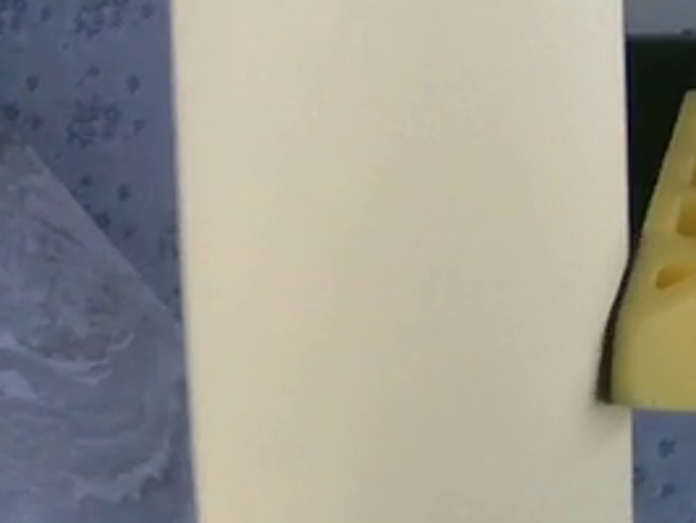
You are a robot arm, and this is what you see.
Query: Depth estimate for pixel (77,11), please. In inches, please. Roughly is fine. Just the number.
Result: 31
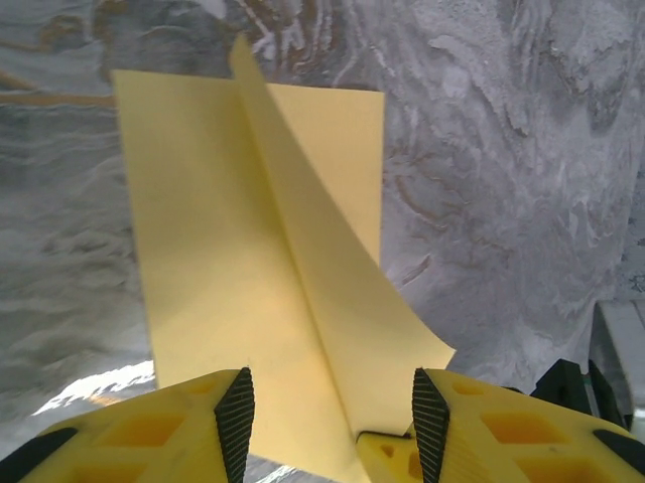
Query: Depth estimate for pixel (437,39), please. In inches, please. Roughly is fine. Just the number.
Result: 7
